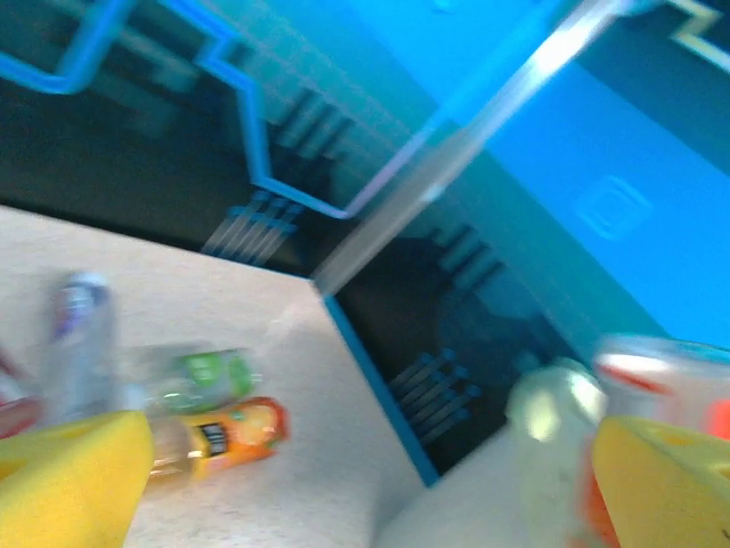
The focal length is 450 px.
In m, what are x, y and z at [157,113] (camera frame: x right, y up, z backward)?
(-0.234, 0.180, -0.497)

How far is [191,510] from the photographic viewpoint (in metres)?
0.39

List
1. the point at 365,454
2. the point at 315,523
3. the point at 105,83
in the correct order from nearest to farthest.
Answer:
the point at 105,83 < the point at 315,523 < the point at 365,454

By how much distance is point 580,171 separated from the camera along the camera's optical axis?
27.12 inches

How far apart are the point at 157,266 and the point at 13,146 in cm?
20.4

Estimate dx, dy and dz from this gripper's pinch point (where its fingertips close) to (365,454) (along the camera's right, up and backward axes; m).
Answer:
(0.000, -0.222, -0.533)

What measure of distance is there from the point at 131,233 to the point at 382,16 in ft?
1.42

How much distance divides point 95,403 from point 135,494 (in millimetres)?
318

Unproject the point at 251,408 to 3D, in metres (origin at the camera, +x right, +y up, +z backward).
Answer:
(-0.115, -0.136, -0.449)

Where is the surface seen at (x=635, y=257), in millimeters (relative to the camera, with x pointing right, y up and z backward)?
(387, 23, -628)

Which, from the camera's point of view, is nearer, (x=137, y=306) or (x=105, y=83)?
(x=105, y=83)

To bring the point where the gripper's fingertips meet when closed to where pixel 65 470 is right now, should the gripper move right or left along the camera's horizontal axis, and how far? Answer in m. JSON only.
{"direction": "left", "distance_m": 0.048}

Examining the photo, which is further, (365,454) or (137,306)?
(365,454)

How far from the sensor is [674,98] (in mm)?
630

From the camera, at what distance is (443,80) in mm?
685

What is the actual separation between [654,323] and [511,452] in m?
0.33

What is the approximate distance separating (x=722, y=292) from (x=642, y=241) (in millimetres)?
114

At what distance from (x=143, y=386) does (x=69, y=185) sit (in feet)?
0.87

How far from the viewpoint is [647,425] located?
83 mm

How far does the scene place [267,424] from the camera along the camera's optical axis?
44.7 centimetres

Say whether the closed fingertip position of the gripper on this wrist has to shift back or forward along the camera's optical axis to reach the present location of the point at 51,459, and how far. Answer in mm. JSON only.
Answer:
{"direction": "back", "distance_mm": 24}

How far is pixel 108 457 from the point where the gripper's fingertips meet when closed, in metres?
0.05

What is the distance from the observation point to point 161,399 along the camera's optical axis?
0.40 meters

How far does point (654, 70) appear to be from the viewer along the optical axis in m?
0.65

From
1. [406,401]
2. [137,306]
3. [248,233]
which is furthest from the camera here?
[406,401]

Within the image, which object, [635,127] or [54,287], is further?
[635,127]

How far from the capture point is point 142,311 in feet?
1.69
